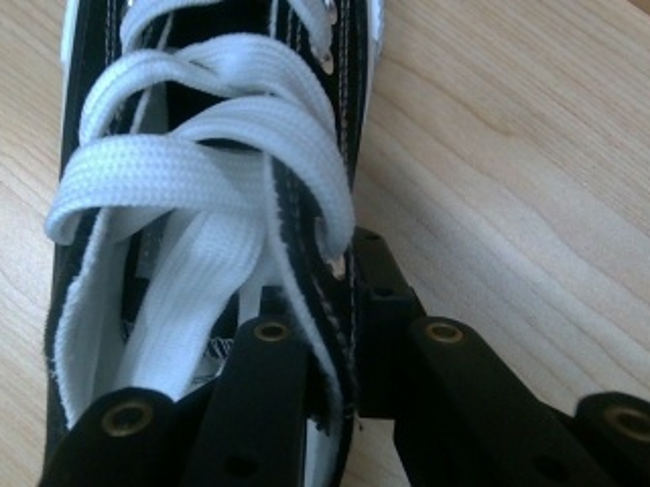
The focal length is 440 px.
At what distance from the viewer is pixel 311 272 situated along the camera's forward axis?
80mm

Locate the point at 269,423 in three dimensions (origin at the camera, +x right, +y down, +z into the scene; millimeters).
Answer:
(-7, 22, 54)

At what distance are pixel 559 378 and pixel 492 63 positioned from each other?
0.106 metres

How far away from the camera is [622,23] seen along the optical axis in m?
0.160

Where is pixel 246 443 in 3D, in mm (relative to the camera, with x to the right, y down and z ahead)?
(-9, 23, 51)

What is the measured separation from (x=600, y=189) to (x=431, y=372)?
0.121 meters

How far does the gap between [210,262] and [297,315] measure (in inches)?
0.88

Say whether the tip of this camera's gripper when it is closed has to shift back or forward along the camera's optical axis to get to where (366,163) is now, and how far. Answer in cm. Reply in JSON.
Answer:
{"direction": "forward", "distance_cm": 3.4}

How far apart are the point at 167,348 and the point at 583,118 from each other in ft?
0.495

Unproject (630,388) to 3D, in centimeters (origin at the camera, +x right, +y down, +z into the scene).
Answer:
(9.6, 4.6, 14.8)

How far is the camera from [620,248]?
5.99 inches

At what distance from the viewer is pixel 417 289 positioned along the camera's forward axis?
144 millimetres

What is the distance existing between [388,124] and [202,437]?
0.400ft

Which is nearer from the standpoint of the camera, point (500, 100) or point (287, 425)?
point (287, 425)

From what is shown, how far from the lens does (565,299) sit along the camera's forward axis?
0.488 ft

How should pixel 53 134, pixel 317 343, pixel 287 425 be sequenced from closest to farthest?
1. pixel 287 425
2. pixel 317 343
3. pixel 53 134

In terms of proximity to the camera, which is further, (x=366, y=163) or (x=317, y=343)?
(x=366, y=163)

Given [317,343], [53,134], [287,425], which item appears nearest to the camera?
[287,425]

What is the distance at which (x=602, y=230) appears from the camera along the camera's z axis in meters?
0.152

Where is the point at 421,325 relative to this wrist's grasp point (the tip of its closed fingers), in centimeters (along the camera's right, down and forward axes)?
(1.7, 0.8, -3.6)

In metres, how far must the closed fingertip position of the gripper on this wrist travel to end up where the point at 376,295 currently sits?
0.032

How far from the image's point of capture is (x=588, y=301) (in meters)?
0.149

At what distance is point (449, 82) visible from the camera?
153 mm

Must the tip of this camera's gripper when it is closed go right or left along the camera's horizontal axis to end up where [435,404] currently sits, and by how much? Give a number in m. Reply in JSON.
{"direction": "right", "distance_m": 0.016}

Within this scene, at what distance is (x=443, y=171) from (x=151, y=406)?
0.394 feet

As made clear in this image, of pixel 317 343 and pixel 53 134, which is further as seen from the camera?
pixel 53 134

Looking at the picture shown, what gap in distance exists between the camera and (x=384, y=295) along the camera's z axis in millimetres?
82
